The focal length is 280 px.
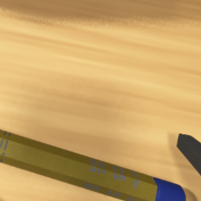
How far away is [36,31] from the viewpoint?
0.113m

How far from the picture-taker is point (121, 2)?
127 mm

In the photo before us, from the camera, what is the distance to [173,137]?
0.407ft

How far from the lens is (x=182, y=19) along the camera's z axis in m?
0.134
